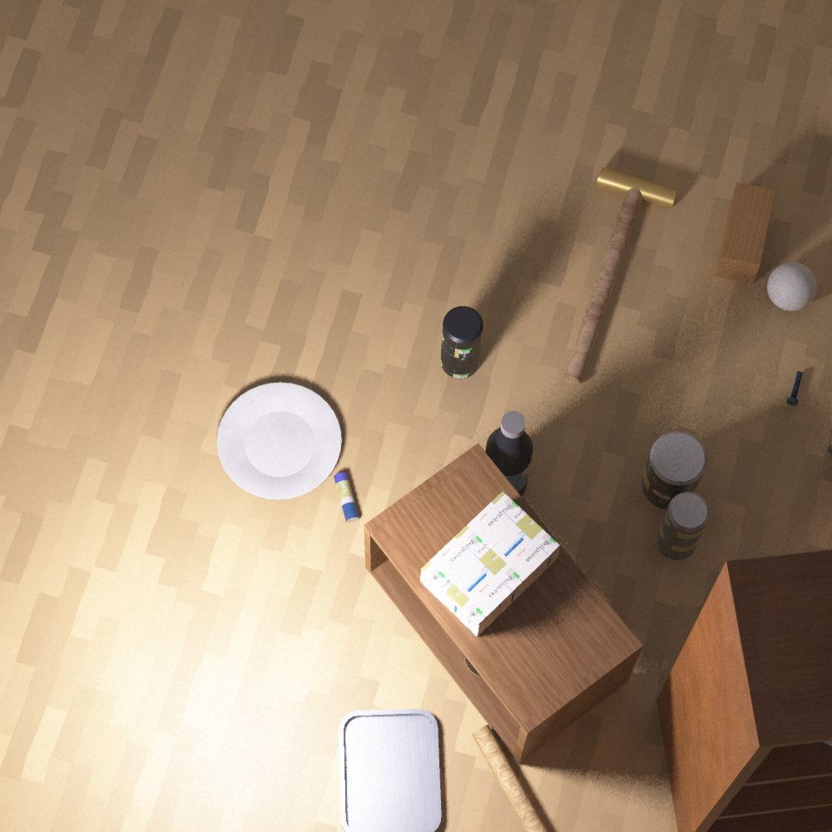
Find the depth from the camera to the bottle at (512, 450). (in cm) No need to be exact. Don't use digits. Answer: two hundred seventy-three centimetres
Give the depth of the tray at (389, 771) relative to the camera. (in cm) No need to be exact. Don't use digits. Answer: two hundred seventy-six centimetres
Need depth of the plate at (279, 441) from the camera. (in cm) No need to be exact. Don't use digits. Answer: two hundred ninety-two centimetres
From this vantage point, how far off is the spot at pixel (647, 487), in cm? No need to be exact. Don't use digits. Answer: two hundred eighty-six centimetres
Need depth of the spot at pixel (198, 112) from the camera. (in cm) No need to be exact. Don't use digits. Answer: three hundred nine centimetres
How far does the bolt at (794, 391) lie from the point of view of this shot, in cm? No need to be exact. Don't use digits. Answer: two hundred ninety-four centimetres
